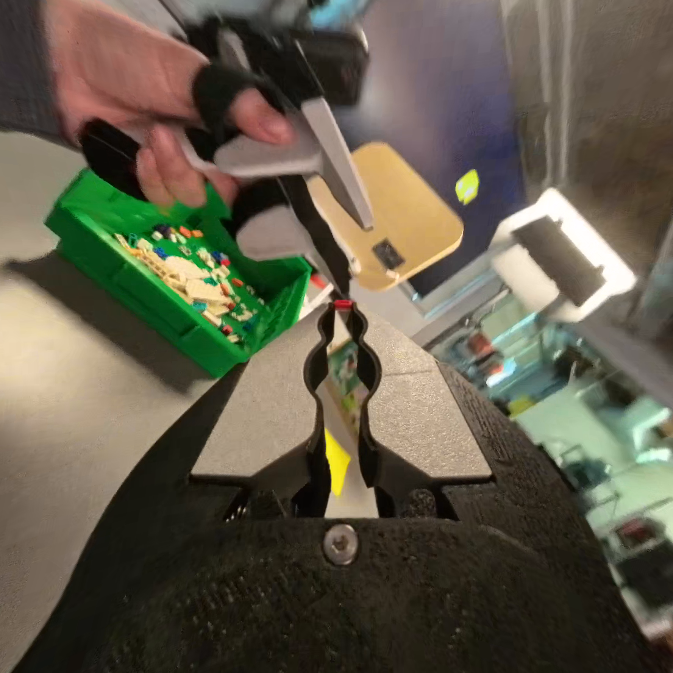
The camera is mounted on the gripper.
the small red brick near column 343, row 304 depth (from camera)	136mm
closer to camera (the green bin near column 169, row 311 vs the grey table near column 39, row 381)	the grey table
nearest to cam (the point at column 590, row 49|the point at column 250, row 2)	the point at column 250, row 2
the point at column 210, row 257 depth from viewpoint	474mm
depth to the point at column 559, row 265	512mm
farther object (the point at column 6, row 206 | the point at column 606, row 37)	the point at column 606, row 37
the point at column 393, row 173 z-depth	668mm
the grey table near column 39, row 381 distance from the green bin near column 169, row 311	105mm
